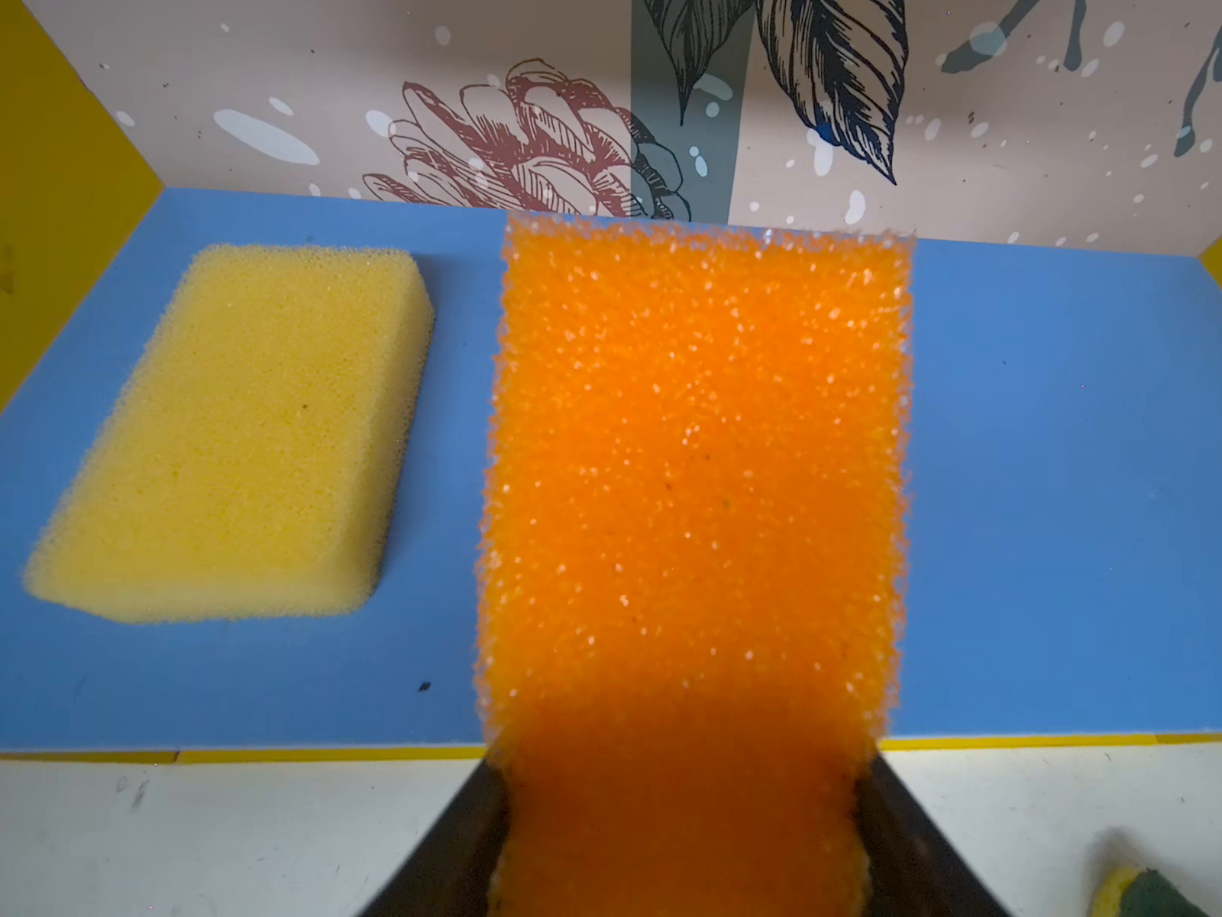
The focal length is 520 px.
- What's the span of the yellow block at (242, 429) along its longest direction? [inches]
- Estimated 4.6 inches.
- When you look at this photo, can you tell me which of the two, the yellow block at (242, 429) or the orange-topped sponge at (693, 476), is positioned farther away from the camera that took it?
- The yellow block sits farther back.
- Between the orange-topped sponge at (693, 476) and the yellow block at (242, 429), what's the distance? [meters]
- Estimated: 0.147 meters.
